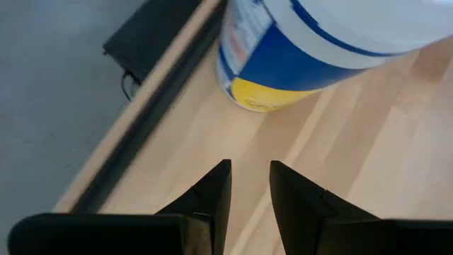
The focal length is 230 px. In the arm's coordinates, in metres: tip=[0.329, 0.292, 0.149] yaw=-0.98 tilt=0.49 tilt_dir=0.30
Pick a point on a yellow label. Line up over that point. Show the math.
Yellow label: pixel (262, 98)
Where the gripper would land: (217, 163)
Gap right in the image ≈ 0.034 m
Gap up in the image ≈ 0.058 m
Image right, in the arm's axes = (cos(yaw), sin(yaw)) = (cos(-0.98), sin(-0.98)) = (0.557, -0.830)
Image up, in the arm's axes = (-sin(yaw), cos(yaw)) = (0.830, 0.557)
Move = gap right * image right + gap up * image up = 0.034 * (0.557, -0.830) + 0.058 * (0.830, 0.557) = (0.067, 0.004) m
Target = tip + move = (0.329, 0.292) + (0.067, 0.004) = (0.396, 0.296) m
Distance to move = sqrt(0.067^2 + 0.004^2) = 0.067 m
Already lined up (within 0.02 m)? 0.067 >= 0.02, so no
